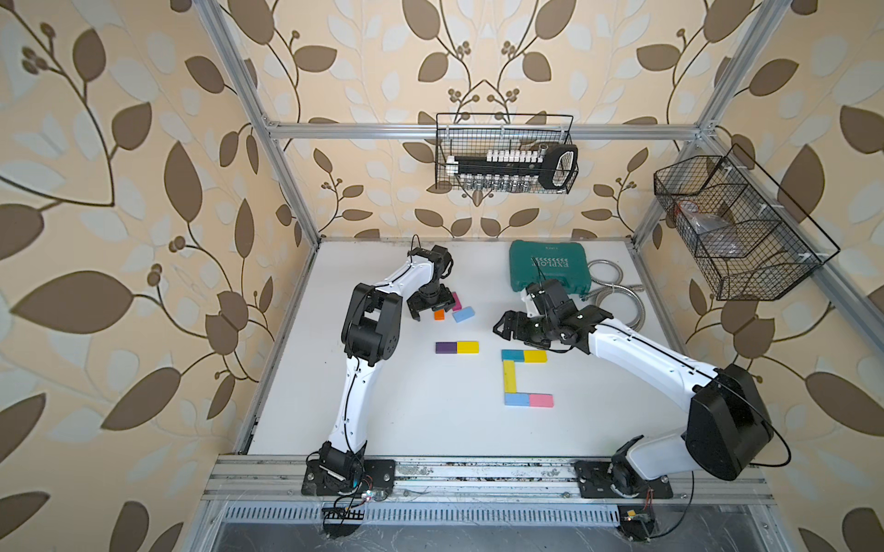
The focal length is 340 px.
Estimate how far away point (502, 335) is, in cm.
76.7
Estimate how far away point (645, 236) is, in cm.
121.6
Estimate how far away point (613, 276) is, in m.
1.115
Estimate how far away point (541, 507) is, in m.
0.713
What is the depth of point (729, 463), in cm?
42.3
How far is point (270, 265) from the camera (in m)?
0.991
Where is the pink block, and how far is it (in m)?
(537, 400), 0.852 m
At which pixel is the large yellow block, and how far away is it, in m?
(469, 347), 0.949 m
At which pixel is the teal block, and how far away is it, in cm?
(506, 355), 93.1 cm
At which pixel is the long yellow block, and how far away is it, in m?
(510, 366), 0.919 m
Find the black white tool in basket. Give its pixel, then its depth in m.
(555, 166), 0.853 m
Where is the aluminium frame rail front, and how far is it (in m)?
(235, 478), 0.766 m
